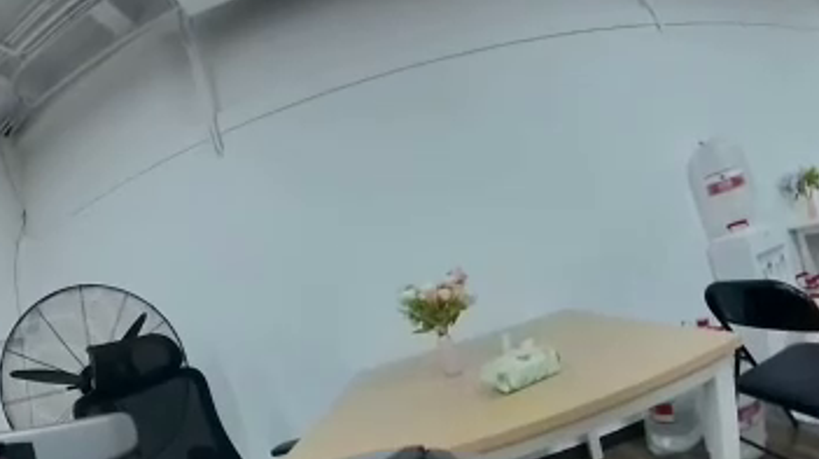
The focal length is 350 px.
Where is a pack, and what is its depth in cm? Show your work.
Position in the image: (521, 371)
Edges: (482, 378), (551, 349)
Span in pixels = sqrt((551 - 482)^2 + (378 - 349)^2) = 75 px
Real span ≈ 16.7 cm
Distance from the camera = focal length * real span / span in pixels = 350 * 16.7 / 75 = 77.9 cm
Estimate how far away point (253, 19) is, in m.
1.601
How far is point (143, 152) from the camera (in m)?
1.575
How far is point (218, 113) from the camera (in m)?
1.587
